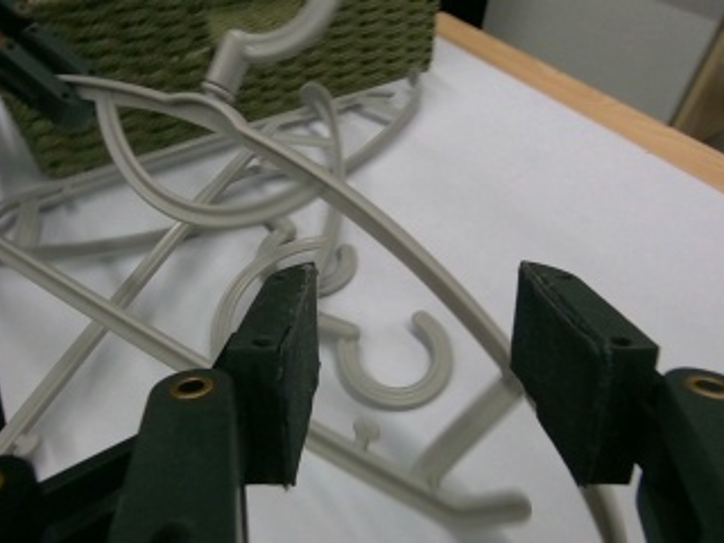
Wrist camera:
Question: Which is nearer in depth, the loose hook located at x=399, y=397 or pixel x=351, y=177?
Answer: loose hook located at x=399, y=397

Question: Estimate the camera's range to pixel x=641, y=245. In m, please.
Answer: 0.338

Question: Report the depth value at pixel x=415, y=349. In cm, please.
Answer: 27.8

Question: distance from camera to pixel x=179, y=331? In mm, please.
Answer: 285

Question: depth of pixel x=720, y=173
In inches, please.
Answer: 16.9

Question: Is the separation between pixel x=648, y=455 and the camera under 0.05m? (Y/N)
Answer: N.

